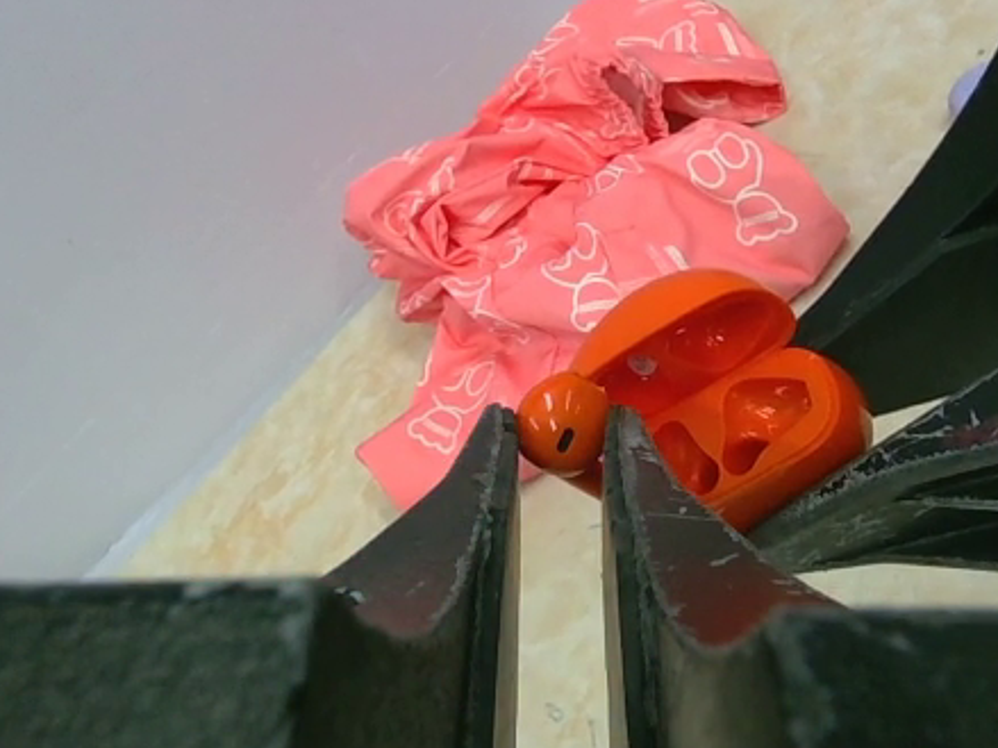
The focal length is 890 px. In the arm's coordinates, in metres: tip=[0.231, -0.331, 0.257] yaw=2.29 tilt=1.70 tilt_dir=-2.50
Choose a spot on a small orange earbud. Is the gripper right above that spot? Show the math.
Small orange earbud: pixel (562, 417)
Where the gripper would land: (567, 429)
Offset right in the picture ≈ 0.005 m
Offset up in the picture ≈ -0.007 m
Picture right, in the arm's axes = (cos(yaw), sin(yaw)) = (cos(2.29), sin(2.29)) = (-0.659, 0.752)
Picture up, in the arm's axes = (-sin(yaw), cos(yaw)) = (-0.752, -0.659)
Move = offset right × picture right + offset up × picture up = 0.005 × (-0.659, 0.752) + (-0.007) × (-0.752, -0.659) = (0.002, 0.008) m
Target = tip + move = (0.231, -0.331) + (0.002, 0.008) = (0.233, -0.323) m
Distance to move = √(0.002² + 0.008²) = 0.008 m
Lined up (within 0.02 m)? 0.008 < 0.02, so yes
